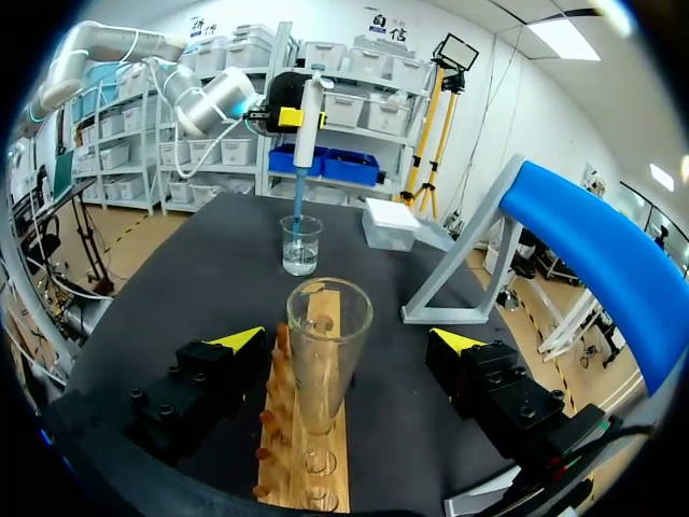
Q1. What distance separates the test tube at (325, 357) from the surface at (404, 255)? Measure in m.
A1. About 0.43 metres

Q2. depth of the surface at (470, 86)
Measure in m.
A2. About 1.65 metres

Q3. What's the depth of the test tube at (325, 357) in this frame? Measure in m.
A3. About 0.06 metres

